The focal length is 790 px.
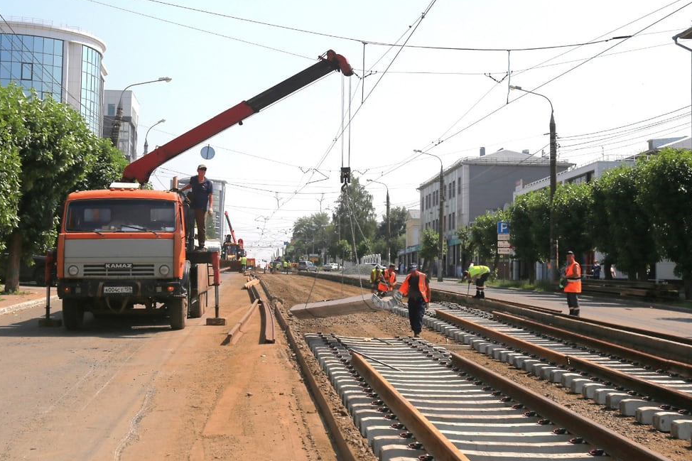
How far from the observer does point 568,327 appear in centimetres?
1894

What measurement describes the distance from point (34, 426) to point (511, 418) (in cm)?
459

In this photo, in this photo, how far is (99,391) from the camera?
9268mm

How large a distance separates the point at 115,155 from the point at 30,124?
27.6 feet

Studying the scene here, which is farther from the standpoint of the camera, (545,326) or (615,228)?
(615,228)

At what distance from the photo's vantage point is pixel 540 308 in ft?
80.0

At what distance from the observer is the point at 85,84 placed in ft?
245

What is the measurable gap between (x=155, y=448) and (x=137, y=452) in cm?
19

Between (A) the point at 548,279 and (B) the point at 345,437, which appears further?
(A) the point at 548,279

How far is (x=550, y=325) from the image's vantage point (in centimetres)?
1939

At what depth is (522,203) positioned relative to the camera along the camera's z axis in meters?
51.9

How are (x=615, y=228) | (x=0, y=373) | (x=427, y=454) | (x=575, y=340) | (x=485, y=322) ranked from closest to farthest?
(x=427, y=454)
(x=0, y=373)
(x=575, y=340)
(x=485, y=322)
(x=615, y=228)

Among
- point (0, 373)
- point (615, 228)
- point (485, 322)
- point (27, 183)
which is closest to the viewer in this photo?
point (0, 373)

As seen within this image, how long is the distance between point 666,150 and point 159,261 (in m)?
26.8

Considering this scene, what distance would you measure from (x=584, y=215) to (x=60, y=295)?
3597cm

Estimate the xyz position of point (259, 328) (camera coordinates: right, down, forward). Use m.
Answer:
(-1.94, 2.19, 17.81)

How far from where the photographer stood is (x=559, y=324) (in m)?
19.3

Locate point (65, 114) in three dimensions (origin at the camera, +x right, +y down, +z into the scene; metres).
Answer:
(-9.01, -3.71, 24.97)

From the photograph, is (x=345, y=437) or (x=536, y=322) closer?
(x=345, y=437)

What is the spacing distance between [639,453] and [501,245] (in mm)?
32739

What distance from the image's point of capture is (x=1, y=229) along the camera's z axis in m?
21.4

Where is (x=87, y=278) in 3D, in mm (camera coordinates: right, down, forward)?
(-5109, 958, 15547)

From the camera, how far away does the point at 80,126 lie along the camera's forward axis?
1030 inches
